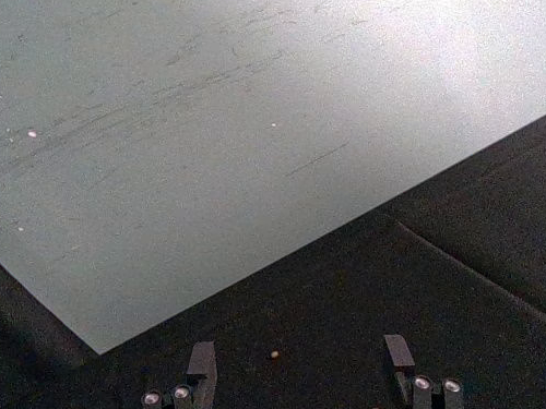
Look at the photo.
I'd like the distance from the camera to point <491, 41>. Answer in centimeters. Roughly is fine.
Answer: 77 cm
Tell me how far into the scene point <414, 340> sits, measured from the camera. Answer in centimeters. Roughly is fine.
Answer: 30 cm
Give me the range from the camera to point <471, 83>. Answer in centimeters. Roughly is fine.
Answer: 79 cm
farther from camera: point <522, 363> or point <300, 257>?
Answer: point <300, 257>
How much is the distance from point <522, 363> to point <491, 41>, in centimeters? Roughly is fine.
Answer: 70 cm
